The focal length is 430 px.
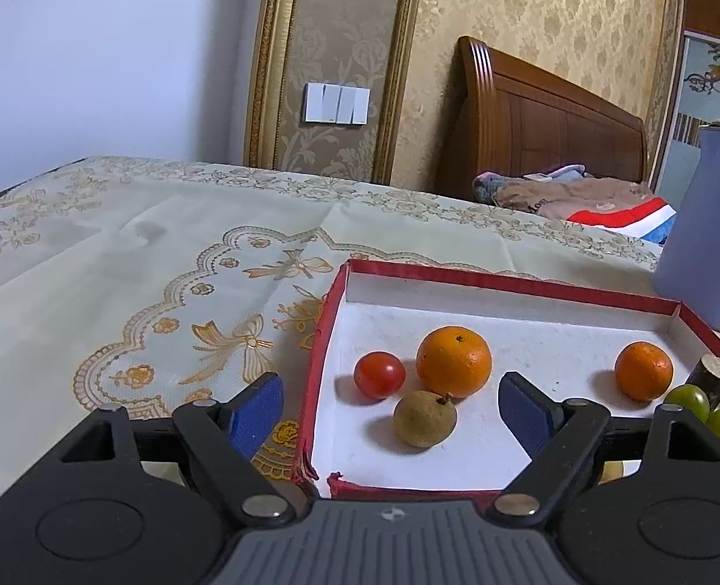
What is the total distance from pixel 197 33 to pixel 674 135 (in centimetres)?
360.8

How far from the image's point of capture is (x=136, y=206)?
0.444 meters

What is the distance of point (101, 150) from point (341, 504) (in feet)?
3.010

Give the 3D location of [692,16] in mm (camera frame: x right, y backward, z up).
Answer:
(2654, -2141, 2237)

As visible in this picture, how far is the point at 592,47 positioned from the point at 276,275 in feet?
6.475

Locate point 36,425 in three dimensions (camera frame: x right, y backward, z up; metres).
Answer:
(-0.169, -0.169, -0.070)

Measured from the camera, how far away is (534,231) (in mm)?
553

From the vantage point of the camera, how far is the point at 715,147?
336 mm

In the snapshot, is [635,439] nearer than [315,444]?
Yes

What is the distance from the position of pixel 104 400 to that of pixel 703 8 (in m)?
4.127

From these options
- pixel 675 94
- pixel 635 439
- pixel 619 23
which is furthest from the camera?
pixel 675 94

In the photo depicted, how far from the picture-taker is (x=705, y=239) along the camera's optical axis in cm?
36.2

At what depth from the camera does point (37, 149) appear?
63.7cm

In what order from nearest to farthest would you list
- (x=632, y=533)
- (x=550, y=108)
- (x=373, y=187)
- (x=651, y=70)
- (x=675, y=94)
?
(x=632, y=533) < (x=373, y=187) < (x=550, y=108) < (x=651, y=70) < (x=675, y=94)

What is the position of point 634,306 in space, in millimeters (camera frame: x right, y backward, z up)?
(240, -323, -14)

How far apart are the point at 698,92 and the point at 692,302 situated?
3.493 m

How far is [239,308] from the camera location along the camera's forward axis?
298 millimetres

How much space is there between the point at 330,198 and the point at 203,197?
168mm

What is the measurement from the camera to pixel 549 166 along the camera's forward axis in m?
1.451

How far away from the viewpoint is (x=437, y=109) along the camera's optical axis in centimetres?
117.3

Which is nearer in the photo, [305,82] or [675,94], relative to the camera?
[305,82]

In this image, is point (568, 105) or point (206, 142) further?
point (568, 105)

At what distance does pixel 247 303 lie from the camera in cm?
30.5
